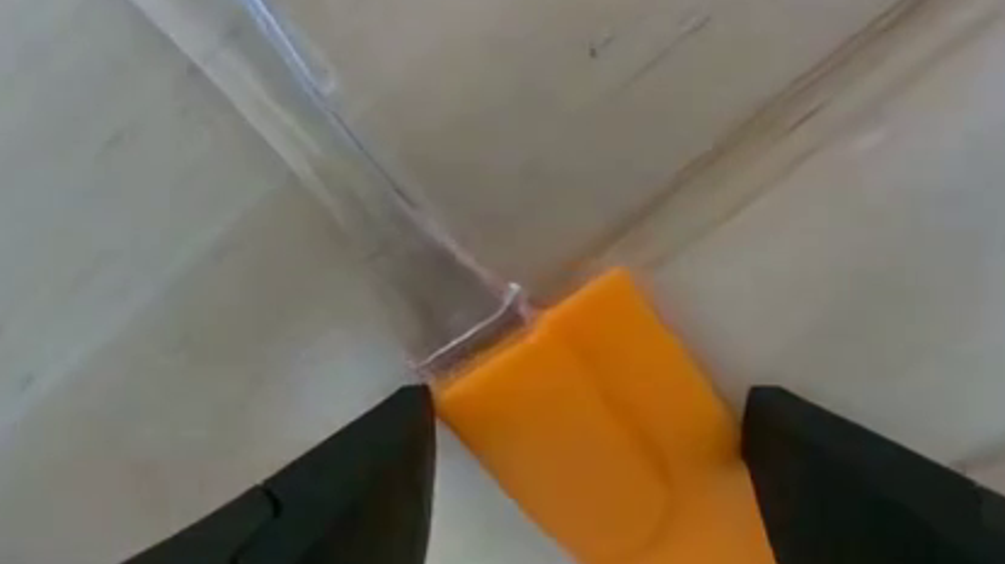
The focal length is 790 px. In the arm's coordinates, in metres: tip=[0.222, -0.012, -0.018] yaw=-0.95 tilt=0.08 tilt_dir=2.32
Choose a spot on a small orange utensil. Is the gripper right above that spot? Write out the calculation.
Small orange utensil: pixel (628, 458)
Spot straight below the gripper: (597, 419)
Gap right in the picture: about 0.004 m
Gap up in the picture: about 0.002 m
Picture right, in the arm's axes = (cos(yaw), sin(yaw)) = (cos(-0.95), sin(-0.95)) = (0.582, -0.813)
Picture up, in the arm's axes = (-sin(yaw), cos(yaw)) = (0.813, 0.582)
Move = gap right * picture right + gap up * picture up = 0.004 * (0.582, -0.813) + 0.002 * (0.813, 0.582) = (0.004, -0.002) m
New position = tip + move = (0.222, -0.012) + (0.004, -0.002) = (0.226, -0.014) m
Length of the move = sqrt(0.004^2 + (-0.002)^2) = 0.004 m
Lined up (within 0.02 m)? 0.004 < 0.02, so yes
